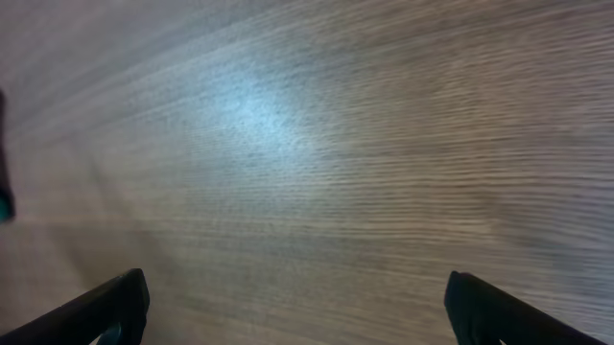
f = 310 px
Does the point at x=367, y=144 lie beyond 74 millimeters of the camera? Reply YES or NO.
YES
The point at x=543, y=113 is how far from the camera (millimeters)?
about 142 millimeters
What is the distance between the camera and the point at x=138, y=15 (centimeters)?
about 25.9 centimeters
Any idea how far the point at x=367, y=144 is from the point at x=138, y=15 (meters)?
about 0.223 meters
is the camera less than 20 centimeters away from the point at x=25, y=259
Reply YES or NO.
NO
